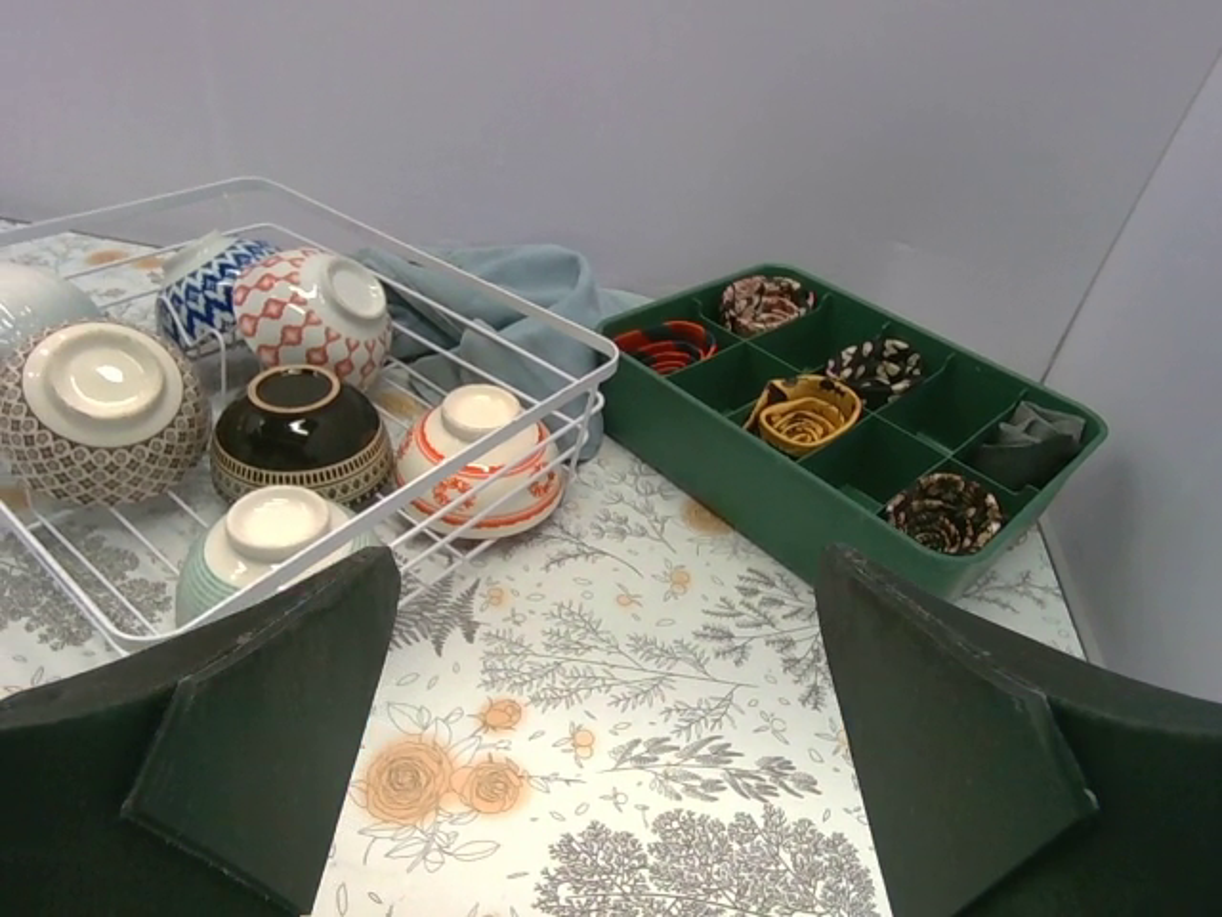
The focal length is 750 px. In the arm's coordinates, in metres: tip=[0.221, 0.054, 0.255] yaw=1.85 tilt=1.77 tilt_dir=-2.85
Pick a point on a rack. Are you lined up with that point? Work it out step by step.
Rack: pixel (554, 346)
Going straight down, the gripper lands: below the image
Gap right in the image ≈ -0.025 m
Gap up in the image ≈ 0.369 m
Image right, in the arm's axes = (cos(yaw), sin(yaw)) = (cos(1.85), sin(1.85)) = (-0.276, 0.961)
Image up, in the arm's axes = (-sin(yaw), cos(yaw)) = (-0.961, -0.276)
Move = gap right × image right + gap up × image up = -0.025 × (-0.276, 0.961) + 0.369 × (-0.961, -0.276) = (-0.348, -0.126) m
Goal = tip + move = (0.221, 0.054) + (-0.348, -0.126) = (-0.127, -0.072) m
Distance to move = √((-0.348)² + (-0.126)²) = 0.370 m
Lined up (within 0.02 m)? 0.370 ≥ 0.02, so no
